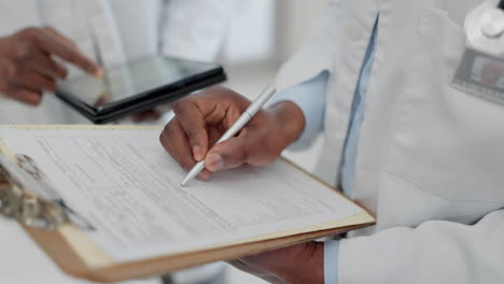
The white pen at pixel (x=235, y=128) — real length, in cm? about 13.5 cm
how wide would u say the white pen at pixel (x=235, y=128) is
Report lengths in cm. about 0.8 cm
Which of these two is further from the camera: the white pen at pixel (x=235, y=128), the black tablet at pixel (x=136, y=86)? the black tablet
